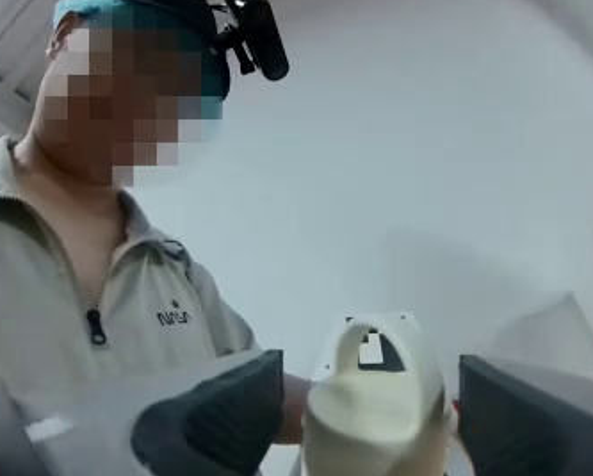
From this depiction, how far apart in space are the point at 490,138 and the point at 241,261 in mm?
790

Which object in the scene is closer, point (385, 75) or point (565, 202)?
point (565, 202)

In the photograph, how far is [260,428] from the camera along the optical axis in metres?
0.081

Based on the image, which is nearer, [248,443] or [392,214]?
[248,443]

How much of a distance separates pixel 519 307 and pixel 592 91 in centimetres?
82.2

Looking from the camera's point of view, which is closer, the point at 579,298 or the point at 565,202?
the point at 579,298

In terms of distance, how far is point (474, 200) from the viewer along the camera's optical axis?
0.578m

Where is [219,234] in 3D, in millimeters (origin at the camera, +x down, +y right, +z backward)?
(-10, -228, -816)

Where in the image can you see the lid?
(376, 418)

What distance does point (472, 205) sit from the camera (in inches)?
22.73

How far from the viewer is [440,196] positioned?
612 mm

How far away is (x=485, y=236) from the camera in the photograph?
0.552m

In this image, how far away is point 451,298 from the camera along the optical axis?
21.79 inches

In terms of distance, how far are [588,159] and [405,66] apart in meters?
0.659

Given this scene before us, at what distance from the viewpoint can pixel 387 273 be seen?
621mm

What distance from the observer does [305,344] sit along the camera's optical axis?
654mm

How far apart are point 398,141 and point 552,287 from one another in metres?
0.572

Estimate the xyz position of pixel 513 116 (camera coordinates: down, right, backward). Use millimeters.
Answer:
(-364, 623, -579)
